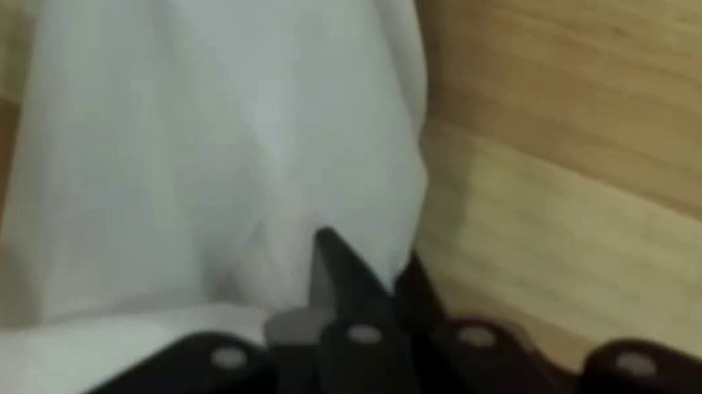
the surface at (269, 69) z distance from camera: 17 centimeters
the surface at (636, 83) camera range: 18 centimeters
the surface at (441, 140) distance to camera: 18 centimeters
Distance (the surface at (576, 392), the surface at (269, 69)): 8 centimeters
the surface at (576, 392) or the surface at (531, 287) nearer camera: the surface at (576, 392)
